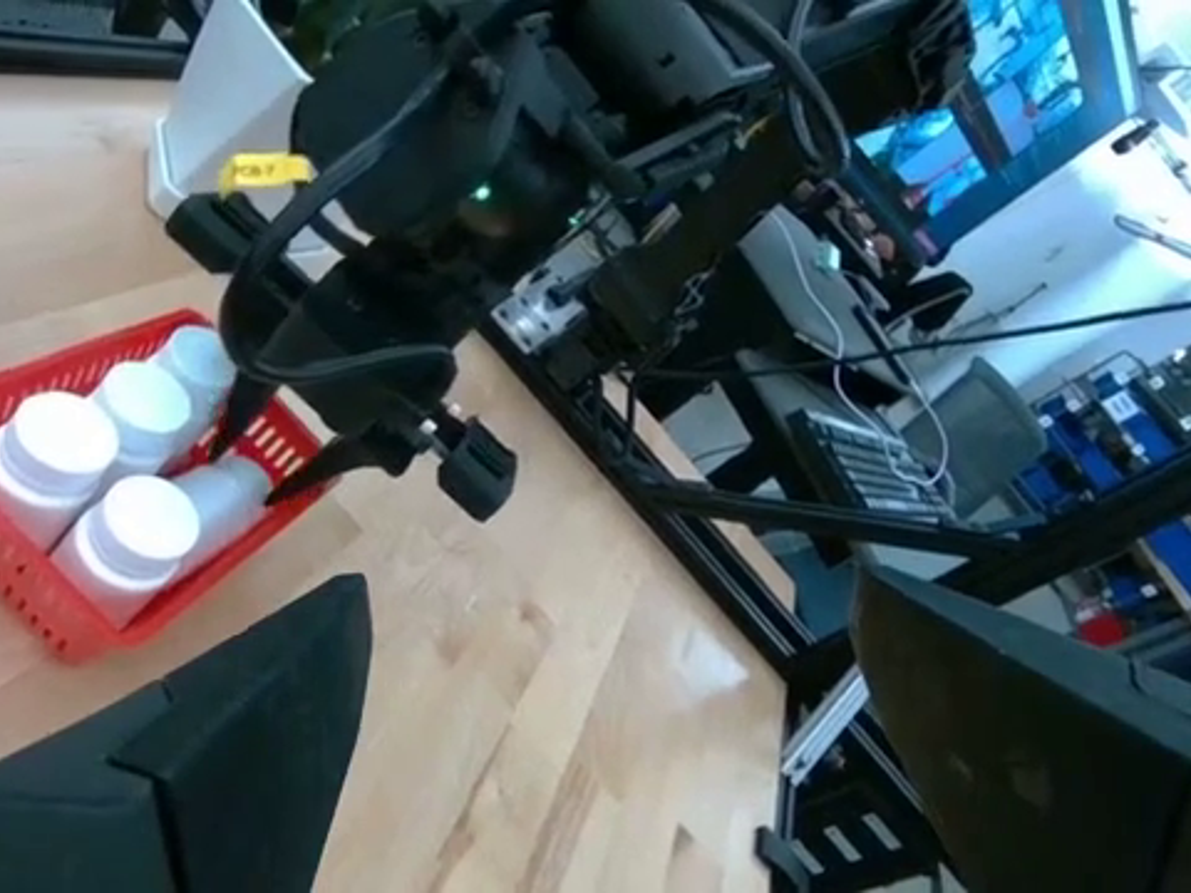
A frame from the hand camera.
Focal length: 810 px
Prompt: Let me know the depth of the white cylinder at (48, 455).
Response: 286 millimeters

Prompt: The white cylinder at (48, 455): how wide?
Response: 49 millimeters

